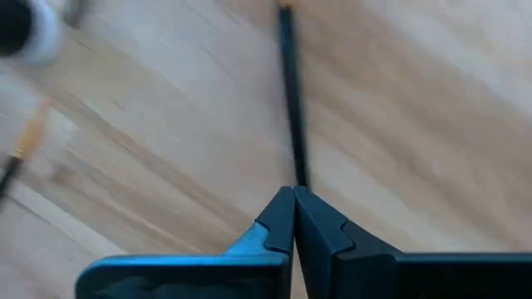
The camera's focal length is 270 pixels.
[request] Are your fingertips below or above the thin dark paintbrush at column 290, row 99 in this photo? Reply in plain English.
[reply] The fingertips appear below the thin dark paintbrush at column 290, row 99 in the photo.
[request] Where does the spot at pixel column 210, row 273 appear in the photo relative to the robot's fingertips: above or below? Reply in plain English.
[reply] The spot at pixel column 210, row 273 appears below the robot's fingertips in the photo.
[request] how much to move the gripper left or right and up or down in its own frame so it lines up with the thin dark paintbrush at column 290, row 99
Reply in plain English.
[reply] It's 0.002 m to the left and 0.033 m up in the gripper's frame.
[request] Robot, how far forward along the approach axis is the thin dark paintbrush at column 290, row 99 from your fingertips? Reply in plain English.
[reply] About 0.034 m along the axis.
